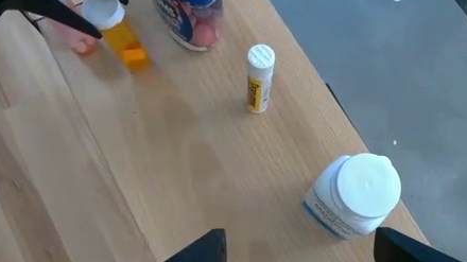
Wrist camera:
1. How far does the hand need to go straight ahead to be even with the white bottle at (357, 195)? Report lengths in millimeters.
86 millimeters
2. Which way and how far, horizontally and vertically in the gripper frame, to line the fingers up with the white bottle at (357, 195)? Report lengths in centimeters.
3.7 centimeters right / 2.1 centimeters down
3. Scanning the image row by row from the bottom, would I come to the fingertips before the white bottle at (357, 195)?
yes
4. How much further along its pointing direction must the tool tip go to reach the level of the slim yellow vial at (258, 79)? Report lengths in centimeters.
15.2 centimeters
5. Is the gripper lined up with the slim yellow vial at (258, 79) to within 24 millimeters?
no
